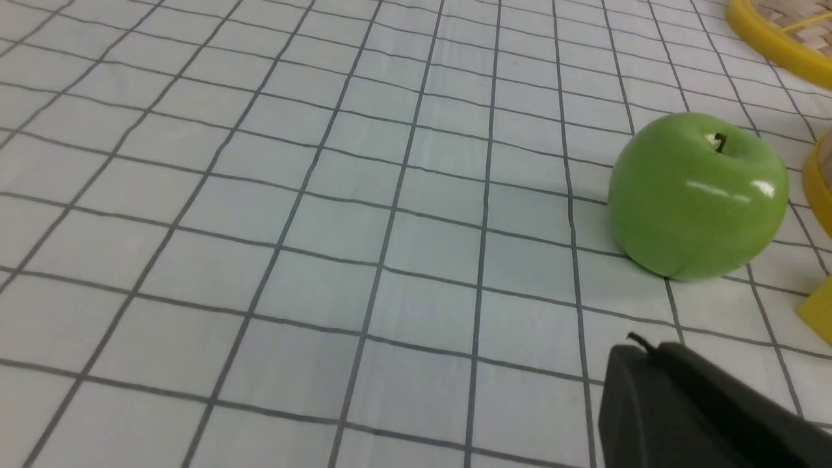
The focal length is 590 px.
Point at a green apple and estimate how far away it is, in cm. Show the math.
Pixel: (700, 181)
Edge pixels: (661, 275), (728, 123)
Apparent size = sqrt((728 - 661)**2 + (275 - 123)**2) = 166 px
Real size ~ 7.8 cm
Depth = focal length * real size / apparent size = 590 * 7.8 / 166 = 27.7 cm
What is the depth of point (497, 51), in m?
0.439
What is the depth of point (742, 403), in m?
0.095
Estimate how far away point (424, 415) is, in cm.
22.2
